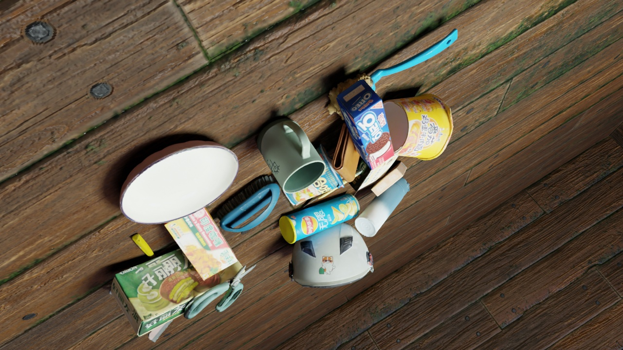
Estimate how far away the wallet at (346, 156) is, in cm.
90.2
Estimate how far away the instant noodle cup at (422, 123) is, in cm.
90.5
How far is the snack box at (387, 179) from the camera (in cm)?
117.1
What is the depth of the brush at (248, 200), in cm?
88.6
